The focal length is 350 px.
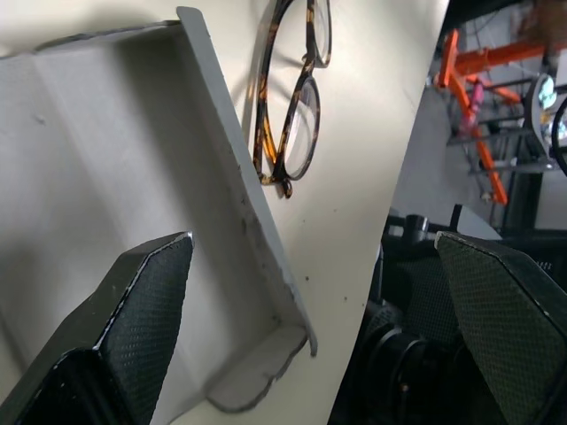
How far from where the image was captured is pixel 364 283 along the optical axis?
9.57 inches

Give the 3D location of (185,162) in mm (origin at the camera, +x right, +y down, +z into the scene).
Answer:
(-41, -22, 147)

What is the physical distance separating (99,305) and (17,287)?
0.219 ft

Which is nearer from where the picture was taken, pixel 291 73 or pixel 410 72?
pixel 291 73

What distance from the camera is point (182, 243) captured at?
0.095 meters

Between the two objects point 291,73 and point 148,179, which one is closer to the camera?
point 148,179

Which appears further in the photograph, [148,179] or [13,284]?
[148,179]

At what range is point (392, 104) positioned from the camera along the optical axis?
0.883 ft

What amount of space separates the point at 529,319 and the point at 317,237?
0.485ft

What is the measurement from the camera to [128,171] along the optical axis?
0.133 meters

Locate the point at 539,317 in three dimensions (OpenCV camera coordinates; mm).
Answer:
(46, 18, 62)

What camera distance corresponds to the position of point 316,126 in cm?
20.7

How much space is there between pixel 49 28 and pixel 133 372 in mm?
117

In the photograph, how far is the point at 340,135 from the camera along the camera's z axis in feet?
0.732

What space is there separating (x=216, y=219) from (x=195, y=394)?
0.077 meters

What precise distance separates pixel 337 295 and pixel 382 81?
0.159 meters

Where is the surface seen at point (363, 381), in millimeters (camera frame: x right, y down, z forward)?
(68, 141, 294)

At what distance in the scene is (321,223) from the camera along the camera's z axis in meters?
0.212

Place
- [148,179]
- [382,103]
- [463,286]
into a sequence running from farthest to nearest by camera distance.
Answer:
[382,103] → [148,179] → [463,286]

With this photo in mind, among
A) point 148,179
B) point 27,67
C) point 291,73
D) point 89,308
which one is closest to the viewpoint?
point 89,308

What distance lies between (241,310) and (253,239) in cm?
3.4

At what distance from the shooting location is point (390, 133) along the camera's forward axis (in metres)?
0.266

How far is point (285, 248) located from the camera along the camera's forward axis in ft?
0.627
